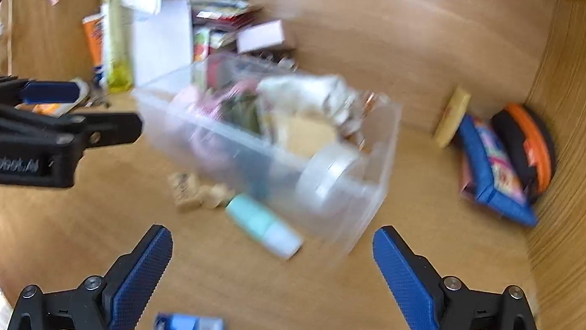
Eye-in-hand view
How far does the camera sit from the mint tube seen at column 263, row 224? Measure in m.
0.208 m
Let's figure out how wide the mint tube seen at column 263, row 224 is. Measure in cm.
2.8 cm
